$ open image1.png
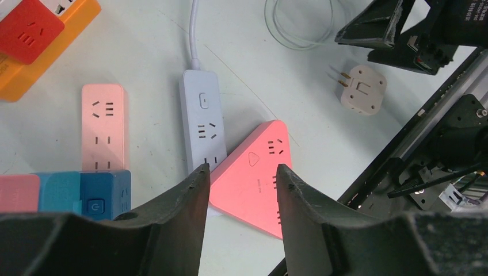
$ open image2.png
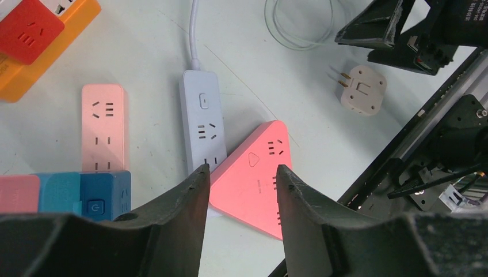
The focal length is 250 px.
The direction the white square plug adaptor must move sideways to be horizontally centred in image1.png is left.
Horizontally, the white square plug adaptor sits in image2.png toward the right.
